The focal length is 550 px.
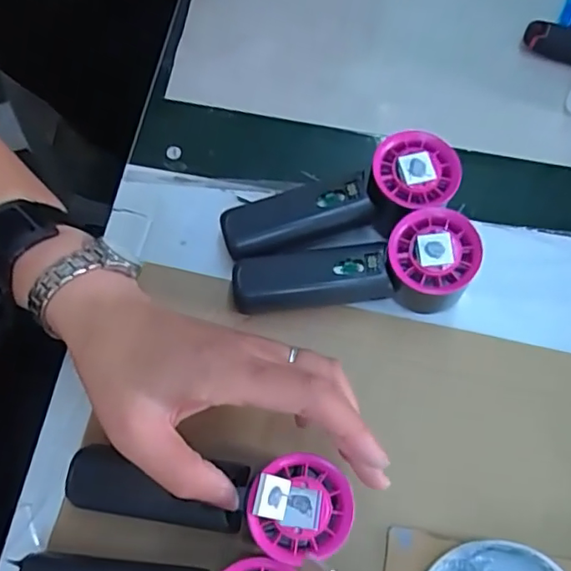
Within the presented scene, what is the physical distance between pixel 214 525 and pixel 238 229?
185 mm

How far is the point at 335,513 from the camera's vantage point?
28.6 centimetres

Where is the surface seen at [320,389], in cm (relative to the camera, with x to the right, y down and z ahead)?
(1.7, 4.9, 25.5)

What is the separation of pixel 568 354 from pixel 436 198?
0.465 ft

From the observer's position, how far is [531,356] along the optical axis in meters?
0.36

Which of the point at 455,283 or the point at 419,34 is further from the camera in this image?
the point at 419,34

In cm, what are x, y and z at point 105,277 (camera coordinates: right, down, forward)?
(-9.7, -0.3, 30.7)

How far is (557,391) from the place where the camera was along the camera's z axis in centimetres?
35.4

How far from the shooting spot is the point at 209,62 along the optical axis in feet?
1.50

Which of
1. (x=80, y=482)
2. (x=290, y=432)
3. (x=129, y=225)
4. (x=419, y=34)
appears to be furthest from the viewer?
(x=419, y=34)

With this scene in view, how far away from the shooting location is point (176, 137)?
434 mm

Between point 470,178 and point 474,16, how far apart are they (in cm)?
14.3

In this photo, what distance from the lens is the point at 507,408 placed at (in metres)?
0.35

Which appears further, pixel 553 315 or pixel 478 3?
pixel 478 3

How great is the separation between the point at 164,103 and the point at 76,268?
0.20 m

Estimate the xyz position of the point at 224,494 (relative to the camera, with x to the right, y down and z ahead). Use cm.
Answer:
(-3.1, 10.6, 27.0)

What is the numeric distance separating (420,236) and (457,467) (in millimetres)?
155

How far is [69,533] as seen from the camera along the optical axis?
0.33m

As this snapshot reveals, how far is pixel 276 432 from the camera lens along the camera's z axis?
1.140 feet

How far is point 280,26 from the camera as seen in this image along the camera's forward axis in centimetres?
46.7

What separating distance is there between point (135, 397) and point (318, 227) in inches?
6.60

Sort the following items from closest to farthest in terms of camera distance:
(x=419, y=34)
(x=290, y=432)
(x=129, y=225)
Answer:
1. (x=290, y=432)
2. (x=129, y=225)
3. (x=419, y=34)

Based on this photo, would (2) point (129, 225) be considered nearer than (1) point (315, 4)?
Yes
